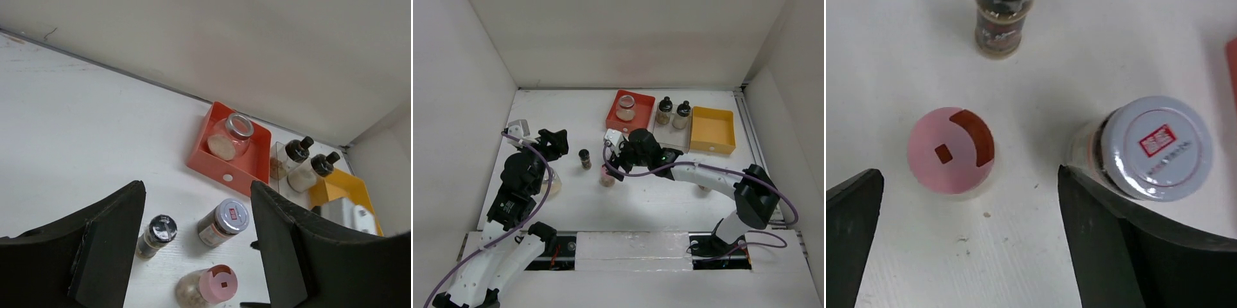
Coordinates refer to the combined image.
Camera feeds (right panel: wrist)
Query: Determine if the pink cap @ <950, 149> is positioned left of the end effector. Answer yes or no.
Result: Yes
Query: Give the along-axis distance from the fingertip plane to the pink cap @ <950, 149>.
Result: About 1.0 inches
